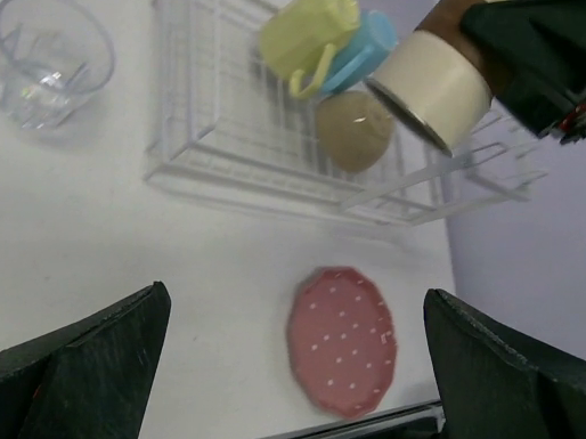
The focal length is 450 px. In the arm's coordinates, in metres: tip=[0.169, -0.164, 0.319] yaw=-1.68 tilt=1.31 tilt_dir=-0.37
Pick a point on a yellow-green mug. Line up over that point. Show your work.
Yellow-green mug: pixel (306, 30)
Going straight down, the gripper lands at: (37, 348)
Offset right in the image ≈ 0.174 m
Offset up in the image ≈ 0.362 m
Image right, in the arm's axes = (cos(yaw), sin(yaw)) = (cos(-1.68), sin(-1.68)) = (-0.109, -0.994)
Image up, in the arm's axes = (-sin(yaw), cos(yaw)) = (0.994, -0.109)
Move = offset right × image right + offset up × image up = 0.174 × (-0.109, -0.994) + 0.362 × (0.994, -0.109) = (0.341, -0.212) m
Target = tip + move = (0.169, -0.164) + (0.341, -0.212) = (0.510, -0.376) m
Length of the move = √(0.341² + (-0.212)²) = 0.402 m
Lined up to begin with (within 0.02 m)? 0.402 ≥ 0.02, so no
